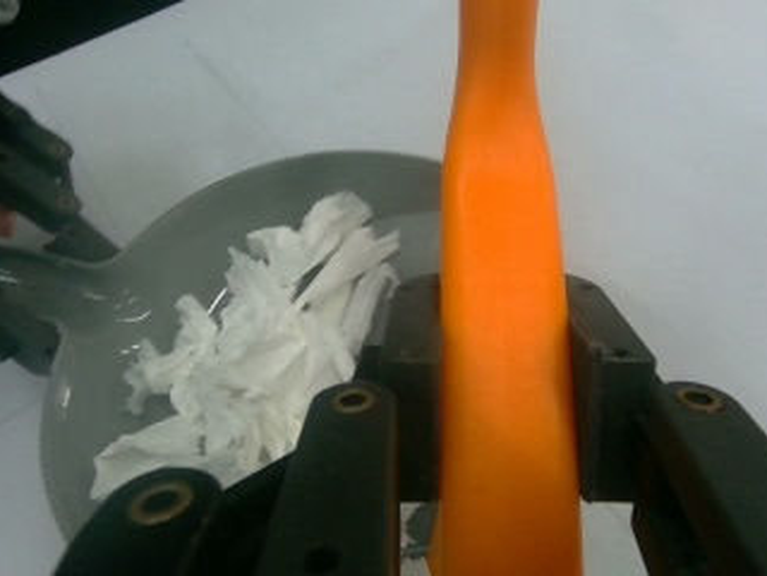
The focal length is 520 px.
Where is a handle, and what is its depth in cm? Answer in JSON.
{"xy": [509, 469], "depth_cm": 8.0}
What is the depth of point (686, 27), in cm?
30.9
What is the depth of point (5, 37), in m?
0.347
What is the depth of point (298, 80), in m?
0.309
